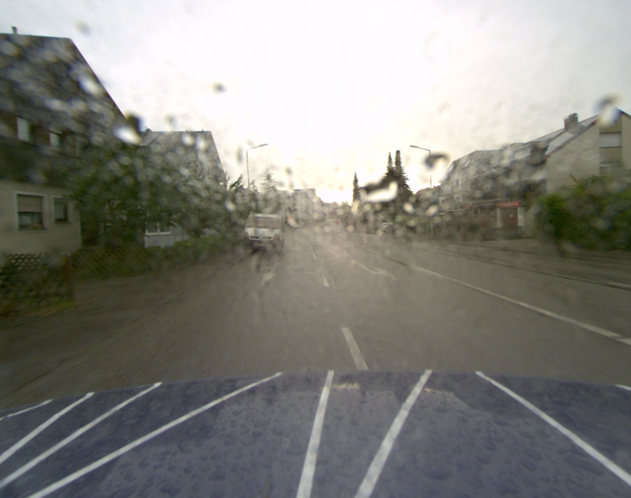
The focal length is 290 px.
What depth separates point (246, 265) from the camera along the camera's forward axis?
1206 centimetres

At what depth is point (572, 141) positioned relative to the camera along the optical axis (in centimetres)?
2325

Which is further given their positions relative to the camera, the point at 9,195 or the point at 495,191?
the point at 495,191

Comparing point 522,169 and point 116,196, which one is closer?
point 116,196

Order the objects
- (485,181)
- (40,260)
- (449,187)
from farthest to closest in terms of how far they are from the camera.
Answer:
(449,187) → (485,181) → (40,260)

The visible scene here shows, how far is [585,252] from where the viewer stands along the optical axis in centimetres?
1205

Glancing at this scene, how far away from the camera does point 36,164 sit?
415 inches

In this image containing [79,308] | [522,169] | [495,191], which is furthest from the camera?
[495,191]

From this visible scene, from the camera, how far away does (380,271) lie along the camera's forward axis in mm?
9750

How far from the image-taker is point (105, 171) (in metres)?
9.75

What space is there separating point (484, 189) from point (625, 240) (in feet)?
101

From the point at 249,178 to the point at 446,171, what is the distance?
1585 inches

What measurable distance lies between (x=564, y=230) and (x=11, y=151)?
21.8m

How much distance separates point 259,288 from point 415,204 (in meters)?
69.0

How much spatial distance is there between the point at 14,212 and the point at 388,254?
14.8 metres

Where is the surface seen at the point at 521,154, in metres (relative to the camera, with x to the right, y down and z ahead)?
(25.05, -11.40, 32.52)

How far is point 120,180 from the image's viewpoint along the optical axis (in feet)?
33.6

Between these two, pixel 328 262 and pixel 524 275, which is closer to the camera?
pixel 524 275

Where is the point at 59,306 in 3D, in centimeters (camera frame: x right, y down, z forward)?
(-465, 103, 568)

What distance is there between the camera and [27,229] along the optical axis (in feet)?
34.6

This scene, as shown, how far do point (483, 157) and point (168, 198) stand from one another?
44.5 metres

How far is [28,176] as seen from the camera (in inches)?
404

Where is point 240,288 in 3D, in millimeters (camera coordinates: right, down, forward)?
(-1950, 1032, 8005)
